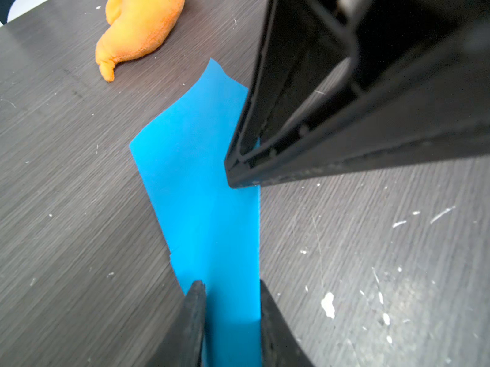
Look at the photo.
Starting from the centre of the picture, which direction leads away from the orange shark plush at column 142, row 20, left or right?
Right
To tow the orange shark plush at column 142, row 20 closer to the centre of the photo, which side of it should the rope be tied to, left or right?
Right
